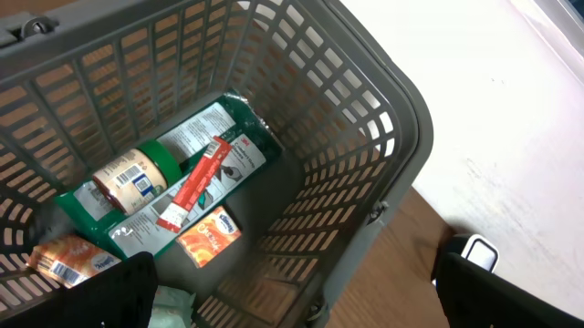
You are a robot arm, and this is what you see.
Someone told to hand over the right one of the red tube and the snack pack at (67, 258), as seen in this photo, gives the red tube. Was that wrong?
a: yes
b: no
b: no
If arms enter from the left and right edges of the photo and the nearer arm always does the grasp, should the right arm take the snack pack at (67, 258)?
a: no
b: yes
a: no
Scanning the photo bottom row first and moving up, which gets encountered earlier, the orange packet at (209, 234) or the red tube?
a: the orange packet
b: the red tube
a: the orange packet
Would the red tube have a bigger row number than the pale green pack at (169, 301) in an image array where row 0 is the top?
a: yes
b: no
b: no
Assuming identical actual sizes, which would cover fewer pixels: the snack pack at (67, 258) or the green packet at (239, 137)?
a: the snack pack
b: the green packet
b: the green packet
